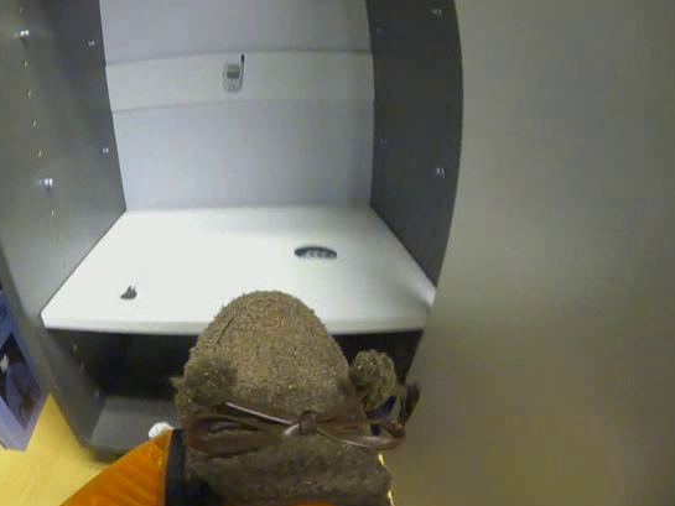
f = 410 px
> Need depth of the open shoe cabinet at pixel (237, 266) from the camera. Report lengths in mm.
371 millimetres
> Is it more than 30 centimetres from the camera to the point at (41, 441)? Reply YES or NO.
YES
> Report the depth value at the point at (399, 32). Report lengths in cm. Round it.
36 centimetres
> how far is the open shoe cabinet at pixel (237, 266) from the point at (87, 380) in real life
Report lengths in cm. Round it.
21 centimetres
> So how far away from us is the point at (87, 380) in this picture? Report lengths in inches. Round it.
14 inches
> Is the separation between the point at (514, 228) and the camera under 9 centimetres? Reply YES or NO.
NO
